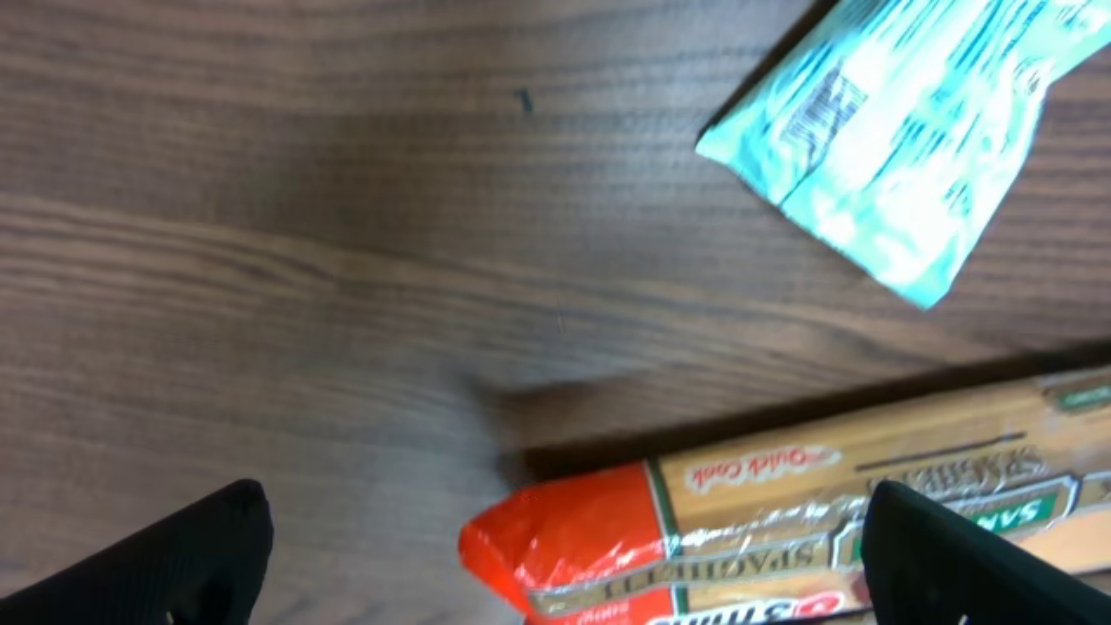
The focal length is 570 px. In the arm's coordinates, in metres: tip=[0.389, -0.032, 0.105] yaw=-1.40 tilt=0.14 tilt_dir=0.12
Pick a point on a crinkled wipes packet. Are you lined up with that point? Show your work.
Crinkled wipes packet: at (877, 138)
Spot straight below the gripper: (553, 310)
Error right in the image ≈ 0.090 m
Error up in the image ≈ 0.059 m
Image right, in the arm's axes = (cos(yaw), sin(yaw)) = (cos(-1.40), sin(-1.40)) = (0.170, -0.985)
Image up, in the arm's axes = (-sin(yaw), cos(yaw)) = (0.985, 0.170)
Move = error right × image right + error up × image up = 0.090 × (0.170, -0.985) + 0.059 × (0.985, 0.170) = (0.073, -0.079) m
New position = tip + move = (0.389, -0.032) + (0.073, -0.079) = (0.462, -0.111) m
Distance to move = √(0.073² + (-0.079)²) = 0.108 m
Lined up (within 0.02 m)? 0.108 ≥ 0.02, so no
